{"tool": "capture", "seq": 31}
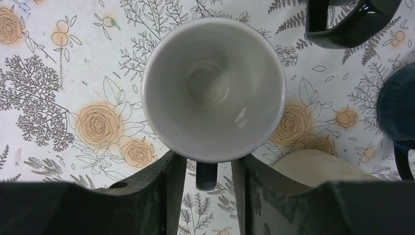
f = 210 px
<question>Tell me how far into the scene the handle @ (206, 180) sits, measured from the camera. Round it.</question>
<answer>14 cm</answer>
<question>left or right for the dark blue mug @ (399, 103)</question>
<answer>Right</answer>
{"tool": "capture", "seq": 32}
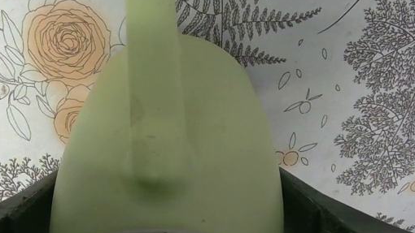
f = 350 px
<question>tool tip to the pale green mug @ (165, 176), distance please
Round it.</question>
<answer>7 cm</answer>
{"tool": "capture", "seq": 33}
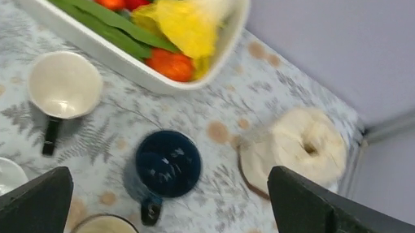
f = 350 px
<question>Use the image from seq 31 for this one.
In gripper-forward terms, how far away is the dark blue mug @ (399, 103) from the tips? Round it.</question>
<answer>4 cm</answer>
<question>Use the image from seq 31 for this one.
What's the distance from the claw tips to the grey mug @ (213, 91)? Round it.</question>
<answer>4 cm</answer>
